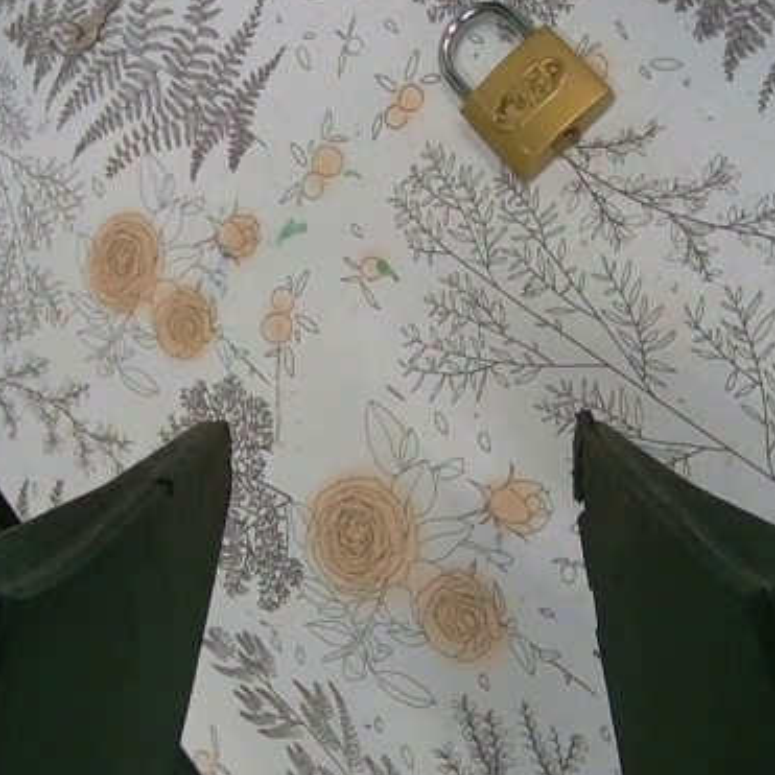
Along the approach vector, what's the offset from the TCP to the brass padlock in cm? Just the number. 12.7
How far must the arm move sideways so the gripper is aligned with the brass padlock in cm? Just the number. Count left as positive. -4.1
